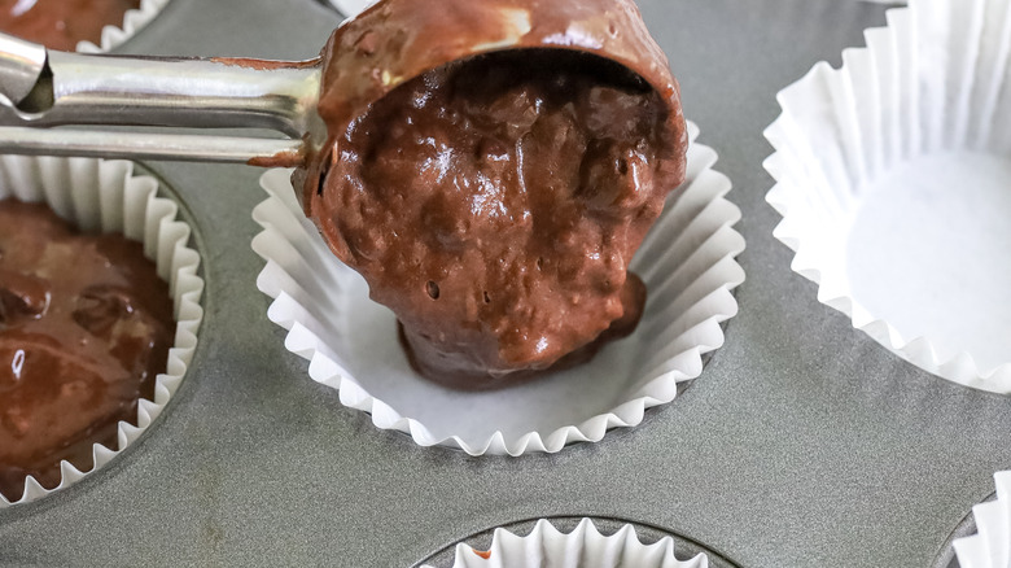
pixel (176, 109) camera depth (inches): 7
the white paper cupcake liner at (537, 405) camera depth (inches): 9
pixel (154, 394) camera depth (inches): 9
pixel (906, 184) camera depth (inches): 10
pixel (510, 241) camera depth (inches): 8
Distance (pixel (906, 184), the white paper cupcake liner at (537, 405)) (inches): 3
